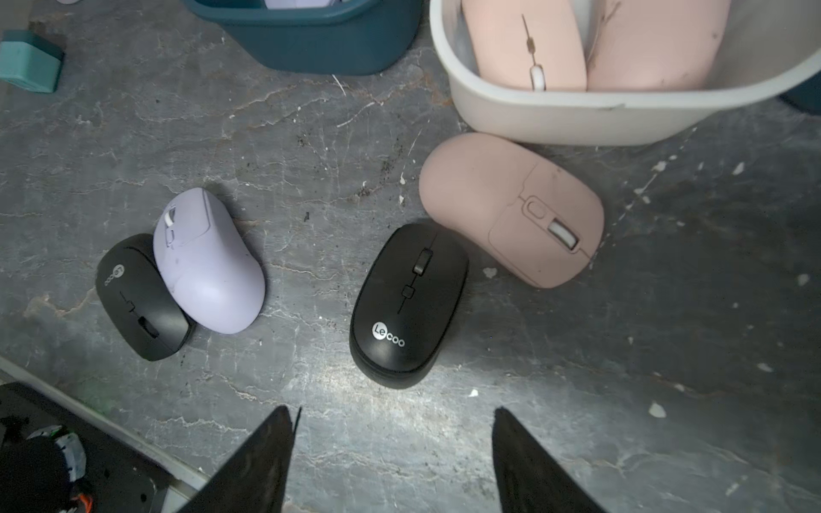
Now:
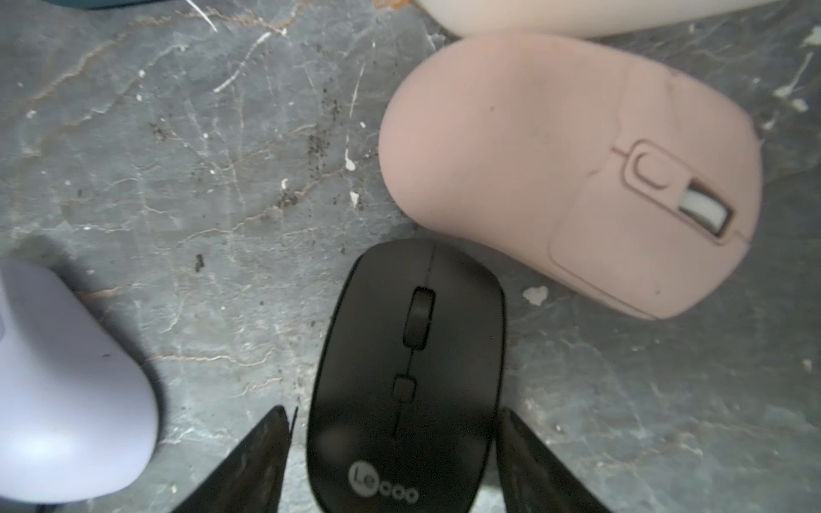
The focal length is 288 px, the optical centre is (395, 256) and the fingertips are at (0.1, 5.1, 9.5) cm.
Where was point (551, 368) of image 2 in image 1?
[491, 315]
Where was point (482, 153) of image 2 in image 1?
[465, 188]
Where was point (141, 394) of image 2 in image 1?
[258, 283]
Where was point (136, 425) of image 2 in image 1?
[251, 300]
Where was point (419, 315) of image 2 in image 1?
[422, 261]
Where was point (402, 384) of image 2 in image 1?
[407, 289]
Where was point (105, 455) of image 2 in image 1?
[233, 310]
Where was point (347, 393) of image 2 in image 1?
[379, 289]
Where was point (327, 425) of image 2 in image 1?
[366, 303]
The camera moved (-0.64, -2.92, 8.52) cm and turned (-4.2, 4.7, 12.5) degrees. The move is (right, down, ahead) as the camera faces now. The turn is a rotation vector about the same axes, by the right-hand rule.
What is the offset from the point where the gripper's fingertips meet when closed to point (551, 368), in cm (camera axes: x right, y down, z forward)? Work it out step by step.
In image 1: (491, 315)
Lens distortion: small
Without the rotation = (491, 315) rotated by (4.2, -4.7, -12.5) degrees = (473, 273)
Parallax in y = 273 - 368 = -95 px
Pixels from centre = 273 - 256 = 17 px
Depth = (focal length * move down - pixels from centre * move ahead) / parallax = (288 * (-2.92) - 17 * 8.52) / (-95) = (-840.96 - 144.84) / (-95) = -985.8 / (-95) = 10.4 cm
Right of the camera: about 5.7 cm
Down from the camera: about 3.8 cm
From the fingertips = (right, down, depth) - fingertips = (5.7, 3.8, 10.4) - (0.1, 5.1, 9.5) = (5.6, -1.3, 0.9) cm
If I closed now, would that point be between the fingertips? no
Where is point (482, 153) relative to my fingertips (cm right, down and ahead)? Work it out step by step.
In image 1: (465, 188)
Lens distortion: small
Without the rotation = (465, 188) rotated by (4.2, -4.7, -12.5) degrees = (423, 155)
Parallax in x = 423 - 482 = -59 px
Pixels from centre = 423 - 395 = 28 px
Depth = (focal length * move right - pixels from centre * move ahead) / parallax = (288 * (-0.64) - 28 * 8.52) / (-59) = (-184.32 - 238.56) / (-59) = -422.88 / (-59) = 7.2 cm
Right of the camera: about 2.2 cm
Down from the camera: about -2.4 cm
From the fingertips = (right, down, depth) - fingertips = (2.2, -2.4, 7.2) - (0.1, 5.1, 9.5) = (2.1, -7.5, -2.3) cm
If I closed now, would that point be between the fingertips? no
